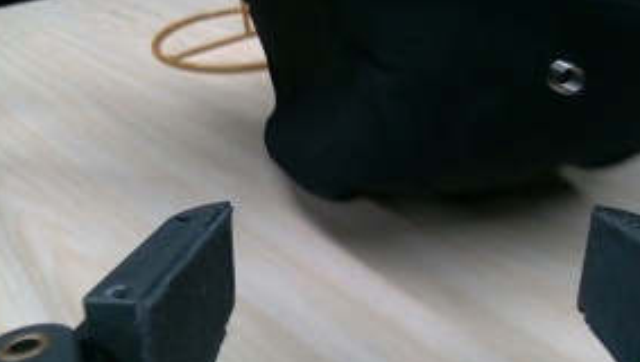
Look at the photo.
Operator: Camera distance of point (5, 141)?
(a) 459 millimeters (b) 314 millimeters
Robot: b
Operator: Which sits closer to the camera, point (283, 143) or point (30, 186), in this frame?
(a) point (283, 143) (b) point (30, 186)
Robot: a
Operator: Range to point (59, 48)?
(a) 239 millimeters (b) 446 millimeters
Robot: b
Operator: Check which of point (71, 292) and point (433, 5) is farther from the camera.
(a) point (433, 5) (b) point (71, 292)
Robot: b
Operator: dist point (71, 292) to point (163, 164)?
(a) 187 millimeters (b) 381 millimeters (c) 45 millimeters (d) 92 millimeters
Robot: d
Operator: At what distance from the camera does point (163, 164) appear?
(a) 277 millimeters (b) 172 millimeters
Robot: a
